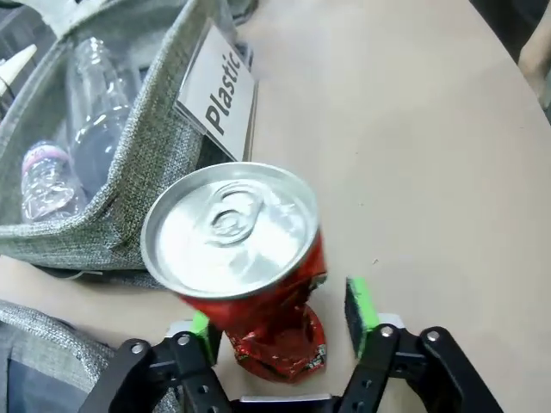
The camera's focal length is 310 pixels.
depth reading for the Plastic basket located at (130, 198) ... 14 cm
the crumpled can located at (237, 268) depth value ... 9 cm
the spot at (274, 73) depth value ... 30 cm
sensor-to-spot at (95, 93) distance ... 22 cm
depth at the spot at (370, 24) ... 33 cm
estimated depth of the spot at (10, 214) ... 23 cm
